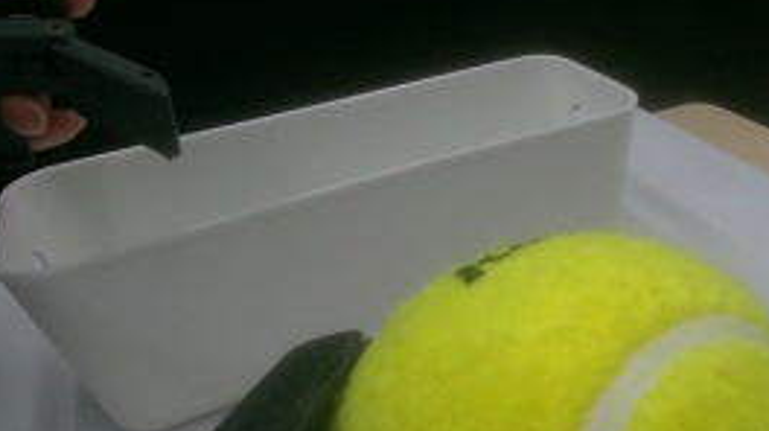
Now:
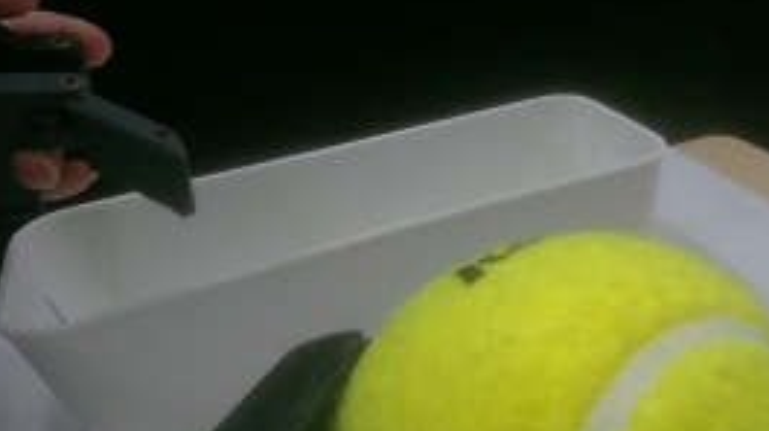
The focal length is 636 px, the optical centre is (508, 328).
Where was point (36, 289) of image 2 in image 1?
[27, 242]
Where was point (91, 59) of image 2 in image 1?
[75, 9]
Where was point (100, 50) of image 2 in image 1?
[83, 0]
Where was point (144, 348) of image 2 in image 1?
[136, 291]
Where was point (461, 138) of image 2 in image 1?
[442, 96]
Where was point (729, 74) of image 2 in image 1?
[713, 49]
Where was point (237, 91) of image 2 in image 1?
[220, 68]
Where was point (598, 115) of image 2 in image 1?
[576, 72]
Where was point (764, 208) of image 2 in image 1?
[741, 168]
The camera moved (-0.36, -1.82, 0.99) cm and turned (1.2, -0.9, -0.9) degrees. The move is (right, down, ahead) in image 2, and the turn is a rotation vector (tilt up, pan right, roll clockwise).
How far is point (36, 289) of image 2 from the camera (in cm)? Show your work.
Same point in image 1: (27, 242)
Lens distortion: small
With the camera's turn undone = (27, 242) rotated by (-1.2, 0.9, 0.9) degrees = (45, 249)
Disparity in y = 249 - 289 = -40 px
Pixels from centre = 249 - 328 = -79 px
Depth = (focal length × move down - pixels from centre × move ahead) / disparity = (636 × (-1.82) - (-79) × 0.99) / (-40) = (-1157.52 - (-78.21)) / (-40) = -1079.31 / (-40) = 27.0 cm
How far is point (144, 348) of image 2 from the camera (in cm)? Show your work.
Same point in image 1: (136, 291)
Lens distortion: small
With the camera's turn undone = (136, 291) rotated by (-1.2, 0.9, 0.9) degrees = (150, 299)
Disparity in y = 299 - 348 = -49 px
Pixels from centre = 299 - 328 = -29 px
Depth = (focal length × move down - pixels from centre × move ahead) / disparity = (636 × (-1.82) - (-29) × 0.99) / (-49) = (-1157.52 - (-28.71)) / (-49) = -1128.81 / (-49) = 23.0 cm
